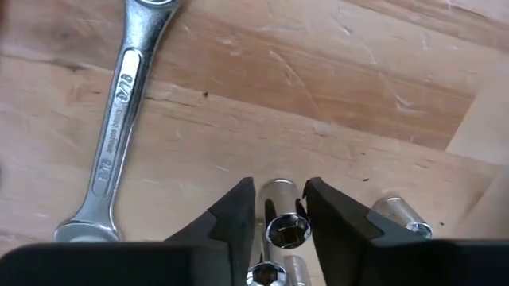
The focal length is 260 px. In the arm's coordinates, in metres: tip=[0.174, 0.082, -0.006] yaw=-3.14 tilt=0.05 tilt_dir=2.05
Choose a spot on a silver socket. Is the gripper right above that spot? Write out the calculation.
Silver socket: at (279, 216)
Spot straight below the gripper: (283, 188)
Offset right in the picture ≈ -0.003 m
Offset up in the picture ≈ -0.002 m
Picture right, in the arm's axes = (cos(yaw), sin(yaw)) = (cos(-3.14), sin(-3.14)) = (-1.000, -0.002)
Picture up, in the arm's axes = (-sin(yaw), cos(yaw)) = (0.002, -1.000)
Move = offset right × picture right + offset up × picture up = -0.003 × (-1.000, -0.002) + (-0.002) × (0.002, -1.000) = (0.003, 0.002) m
Target = tip + move = (0.174, 0.082) + (0.003, 0.002) = (0.177, 0.084) m
Distance to move = √(0.003² + 0.002²) = 0.004 m
Lined up (within 0.02 m)? 0.004 < 0.02, so yes
